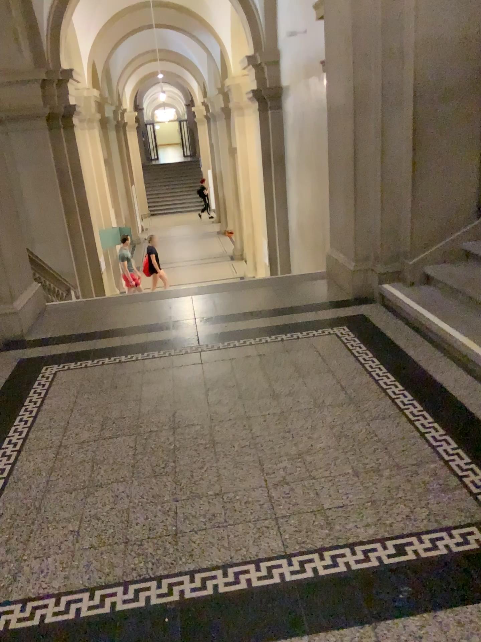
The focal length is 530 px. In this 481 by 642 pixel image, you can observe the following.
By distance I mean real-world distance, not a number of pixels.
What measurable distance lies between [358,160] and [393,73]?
702 mm

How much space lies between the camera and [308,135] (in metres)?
5.00

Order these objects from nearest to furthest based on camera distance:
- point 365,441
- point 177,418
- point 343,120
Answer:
point 365,441
point 177,418
point 343,120

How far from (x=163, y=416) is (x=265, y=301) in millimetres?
1856

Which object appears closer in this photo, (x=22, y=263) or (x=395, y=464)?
(x=395, y=464)

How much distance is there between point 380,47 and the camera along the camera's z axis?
3.98 metres

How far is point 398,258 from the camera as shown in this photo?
4.45 metres

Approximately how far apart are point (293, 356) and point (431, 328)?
0.94 meters

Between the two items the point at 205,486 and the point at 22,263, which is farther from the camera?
the point at 22,263

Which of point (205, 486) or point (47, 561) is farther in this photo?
point (205, 486)

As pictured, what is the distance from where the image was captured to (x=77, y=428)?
295 cm

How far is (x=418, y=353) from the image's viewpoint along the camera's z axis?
3.46 meters

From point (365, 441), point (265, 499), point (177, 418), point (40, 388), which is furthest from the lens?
point (40, 388)

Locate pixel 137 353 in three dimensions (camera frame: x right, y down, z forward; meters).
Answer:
(-0.75, 0.29, 3.93)

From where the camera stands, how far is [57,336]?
4402 millimetres

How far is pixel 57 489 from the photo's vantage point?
2.45 meters

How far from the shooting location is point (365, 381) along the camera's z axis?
3180mm

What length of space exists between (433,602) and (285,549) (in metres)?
0.53

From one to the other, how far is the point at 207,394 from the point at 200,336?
966mm

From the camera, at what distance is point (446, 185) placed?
4.14m

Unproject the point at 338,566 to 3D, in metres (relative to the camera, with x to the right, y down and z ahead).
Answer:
(0.35, 0.89, 1.88)

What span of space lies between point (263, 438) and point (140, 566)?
3.07 ft

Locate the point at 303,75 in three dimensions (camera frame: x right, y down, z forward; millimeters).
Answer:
(588, -2201, 4918)
